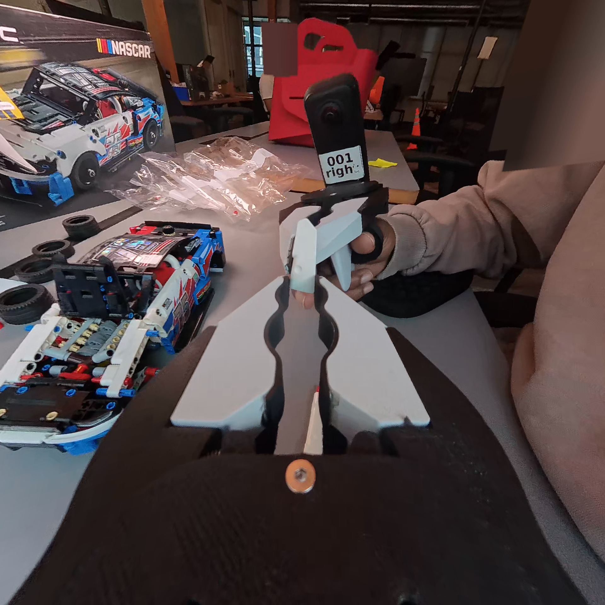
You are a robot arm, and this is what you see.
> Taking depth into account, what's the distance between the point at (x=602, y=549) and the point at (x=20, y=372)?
Approx. 378 mm.
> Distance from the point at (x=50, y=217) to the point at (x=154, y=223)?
Approx. 276 mm.
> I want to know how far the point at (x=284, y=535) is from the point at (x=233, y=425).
Approx. 27 mm.
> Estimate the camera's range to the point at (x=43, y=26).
Approx. 362 mm.
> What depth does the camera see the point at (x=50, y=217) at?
Approx. 448 mm.
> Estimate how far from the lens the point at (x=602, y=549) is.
Approx. 139 mm.
